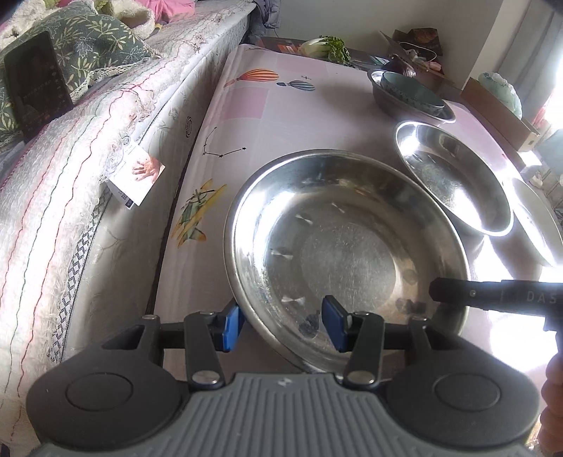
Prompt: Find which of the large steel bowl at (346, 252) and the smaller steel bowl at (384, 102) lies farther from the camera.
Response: smaller steel bowl

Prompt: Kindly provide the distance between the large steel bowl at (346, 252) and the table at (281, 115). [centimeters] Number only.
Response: 21.5

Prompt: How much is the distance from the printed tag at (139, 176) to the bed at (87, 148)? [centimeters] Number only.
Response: 7.5

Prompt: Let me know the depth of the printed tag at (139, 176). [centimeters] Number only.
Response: 22.2

